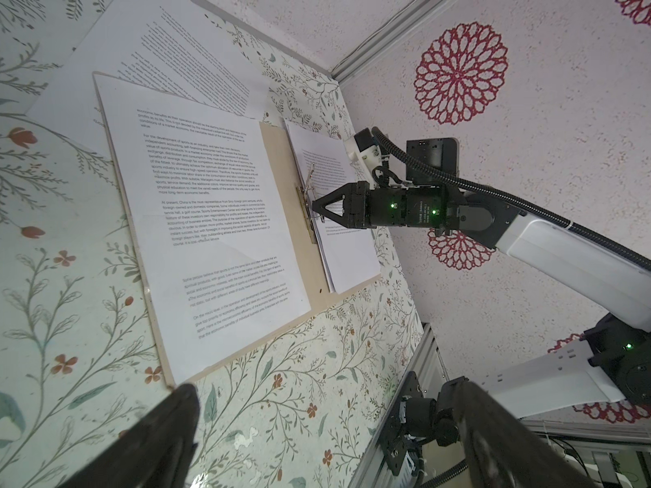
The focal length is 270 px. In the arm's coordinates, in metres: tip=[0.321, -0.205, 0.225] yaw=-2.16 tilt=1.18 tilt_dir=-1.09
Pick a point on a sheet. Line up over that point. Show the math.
Sheet: at (222, 278)
Spot straight below the gripper: (119, 399)
Error right in the picture ≈ 0.069 m
Error up in the picture ≈ 0.117 m
Picture right, in the arm's axes = (cos(yaw), sin(yaw)) = (cos(-2.16), sin(-2.16)) = (-0.556, -0.831)
Picture up, in the arm's axes = (-sin(yaw), cos(yaw)) = (0.831, -0.556)
Move = error right × picture right + error up × picture up = 0.069 × (-0.556, -0.831) + 0.117 × (0.831, -0.556) = (0.059, -0.122) m
Target = tip + move = (0.321, -0.205) + (0.059, -0.122) = (0.380, -0.327) m
Distance to move = √(0.059² + (-0.122)²) = 0.136 m
Lined up before moving (within 0.02 m)? 0.136 ≥ 0.02, so no
